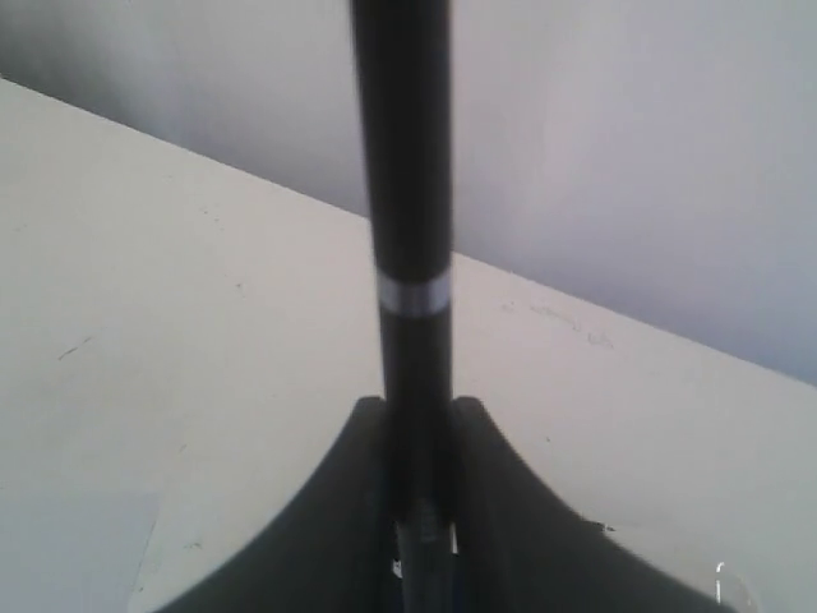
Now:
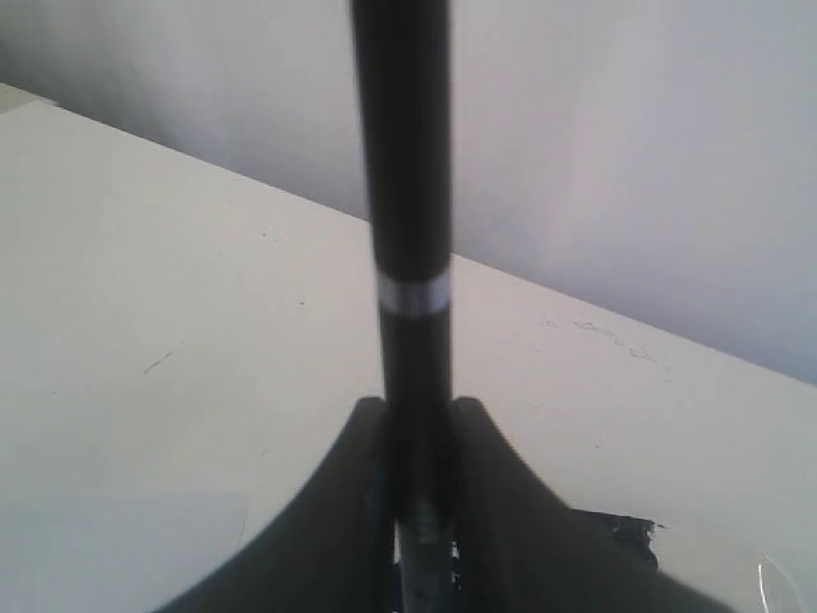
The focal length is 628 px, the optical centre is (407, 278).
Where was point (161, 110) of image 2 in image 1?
[107, 81]
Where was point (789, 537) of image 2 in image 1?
[753, 542]
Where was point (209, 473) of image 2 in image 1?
[119, 472]
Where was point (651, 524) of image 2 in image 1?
[601, 527]
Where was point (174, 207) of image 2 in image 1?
[110, 182]
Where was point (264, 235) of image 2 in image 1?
[205, 212]
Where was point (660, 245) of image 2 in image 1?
[624, 224]
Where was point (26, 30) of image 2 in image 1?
out of view
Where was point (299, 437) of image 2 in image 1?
[222, 432]
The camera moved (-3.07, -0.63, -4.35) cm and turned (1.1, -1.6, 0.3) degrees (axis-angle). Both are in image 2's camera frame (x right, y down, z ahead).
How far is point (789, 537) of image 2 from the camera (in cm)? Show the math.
Same point in image 1: (753, 542)
Lens distortion: small
Corrected for the turn = (753, 542) rotated by (-1.1, 1.6, -0.3) degrees = (781, 559)
Shift in y = 559 − 537 = 22 px
Pixels from centre = 559 − 278 = 281 px
Depth = (focal length × move down − pixels from centre × move ahead) / shift = (628 × (-0.63) − 281 × (-4.35)) / 22 = (-395.64 − (-1222.35)) / 22 = 826.71 / 22 = 37.6 cm
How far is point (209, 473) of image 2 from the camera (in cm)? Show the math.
Same point in image 1: (119, 472)
Lens distortion: small
Corrected for the turn = (119, 472) rotated by (-1.1, 1.6, -0.3) degrees = (139, 484)
Shift in x = 139 − 209 = -70 px
Pixels from centre = 139 − 407 = -268 px
Depth = (focal length × move right − pixels from centre × move ahead) / shift = (628 × (-3.07) − (-268) × (-4.35)) / (-70) = (-1927.96 − 1165.8) / (-70) = -3093.76 / (-70) = 44.2 cm
